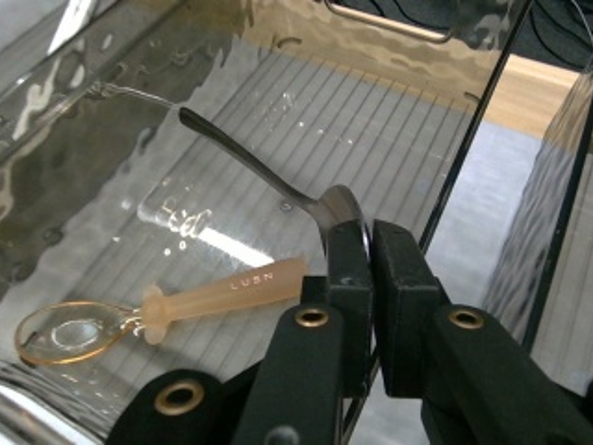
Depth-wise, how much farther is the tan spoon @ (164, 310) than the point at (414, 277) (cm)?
Estimated 11.1 cm.
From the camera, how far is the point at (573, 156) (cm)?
Close to 13.8 cm.
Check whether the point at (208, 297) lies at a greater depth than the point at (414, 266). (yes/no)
Yes.
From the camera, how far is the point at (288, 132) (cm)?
24.8 cm.
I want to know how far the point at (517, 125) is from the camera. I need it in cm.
It's roughly 23.6 cm from the lens.
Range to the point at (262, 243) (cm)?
21.2 cm.
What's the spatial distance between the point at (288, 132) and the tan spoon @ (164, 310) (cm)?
Around 12.6 cm.
